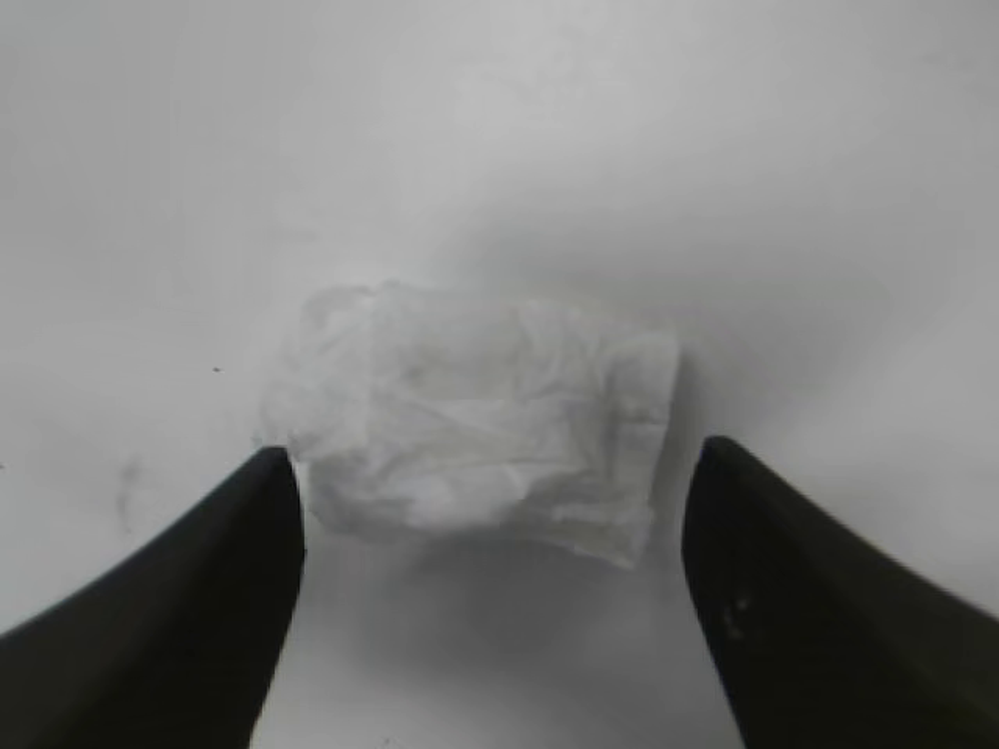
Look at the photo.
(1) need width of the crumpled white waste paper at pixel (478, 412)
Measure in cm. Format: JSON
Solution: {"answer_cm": 4.1}
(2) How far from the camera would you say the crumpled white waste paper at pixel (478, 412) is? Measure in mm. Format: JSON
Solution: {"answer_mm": 131}
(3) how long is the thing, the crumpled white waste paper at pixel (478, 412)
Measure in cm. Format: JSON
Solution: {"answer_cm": 7.2}
